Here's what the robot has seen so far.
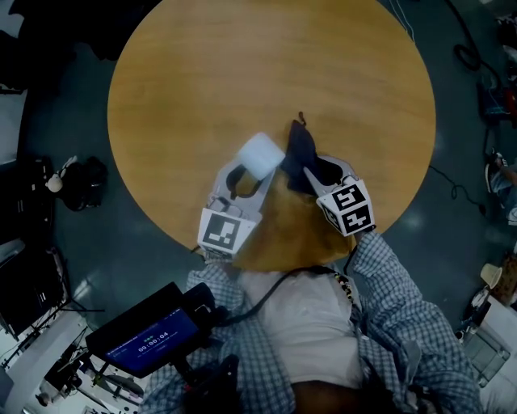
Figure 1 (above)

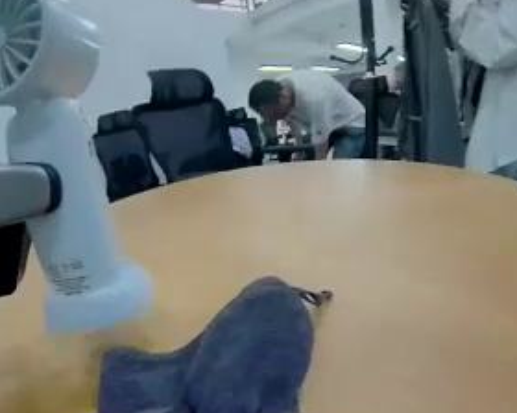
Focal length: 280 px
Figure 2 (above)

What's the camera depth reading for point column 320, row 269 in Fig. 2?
21.4 cm
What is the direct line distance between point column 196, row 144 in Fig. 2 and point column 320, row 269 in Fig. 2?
135.0 cm
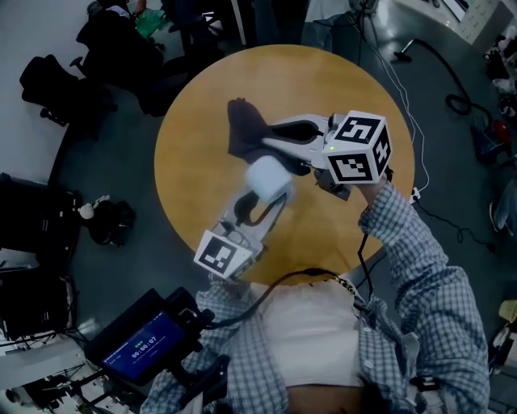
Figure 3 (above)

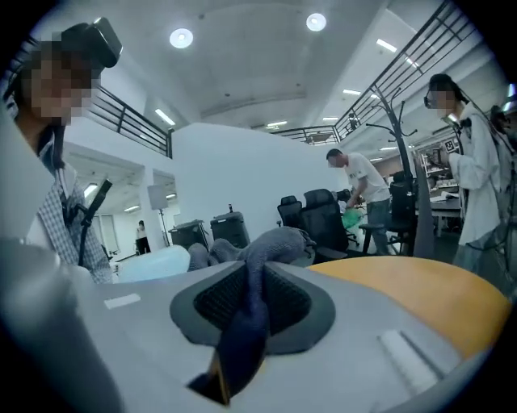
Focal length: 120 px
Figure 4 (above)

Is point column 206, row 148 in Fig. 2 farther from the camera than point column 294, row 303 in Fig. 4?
yes
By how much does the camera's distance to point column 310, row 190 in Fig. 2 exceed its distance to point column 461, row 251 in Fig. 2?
21.9 cm
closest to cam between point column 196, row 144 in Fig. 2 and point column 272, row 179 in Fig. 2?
point column 272, row 179 in Fig. 2
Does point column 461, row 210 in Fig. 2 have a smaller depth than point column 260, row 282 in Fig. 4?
no
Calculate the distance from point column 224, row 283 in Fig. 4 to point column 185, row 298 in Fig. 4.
2.9 cm
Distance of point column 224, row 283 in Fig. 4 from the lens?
7.2 cm
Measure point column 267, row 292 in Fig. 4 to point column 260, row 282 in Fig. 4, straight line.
1.1 cm
